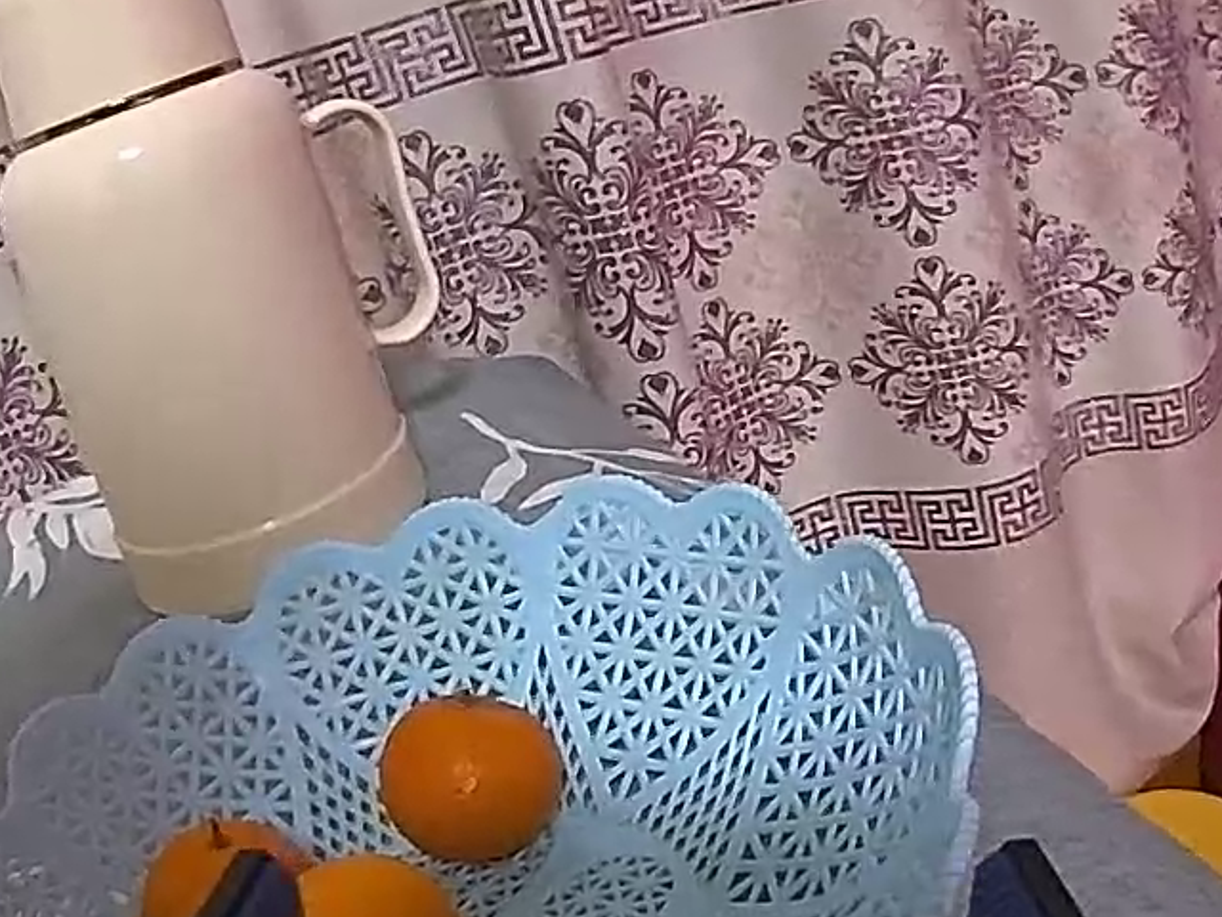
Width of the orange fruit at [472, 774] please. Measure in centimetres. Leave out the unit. 4
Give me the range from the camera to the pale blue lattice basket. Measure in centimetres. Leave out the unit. 23
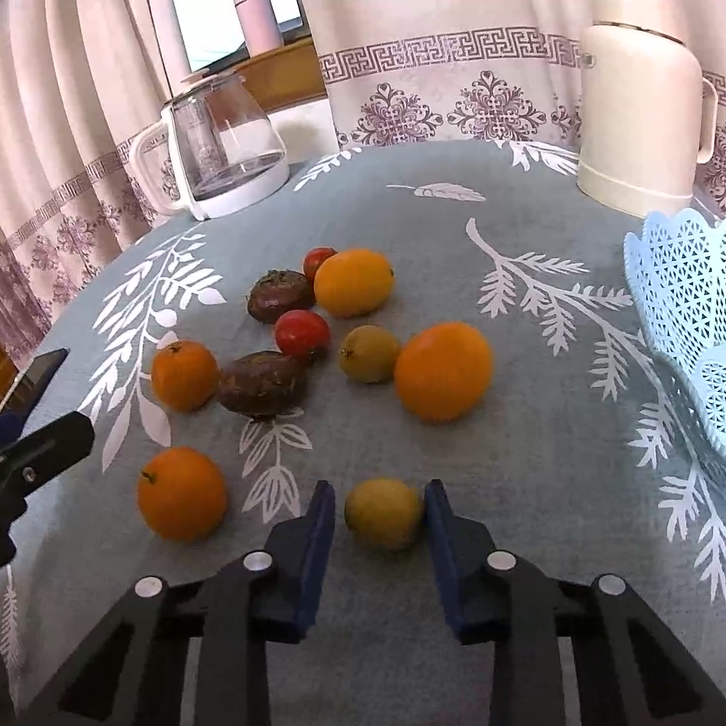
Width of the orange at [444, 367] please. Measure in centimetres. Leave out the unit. 4
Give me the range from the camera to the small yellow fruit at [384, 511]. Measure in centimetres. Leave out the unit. 11
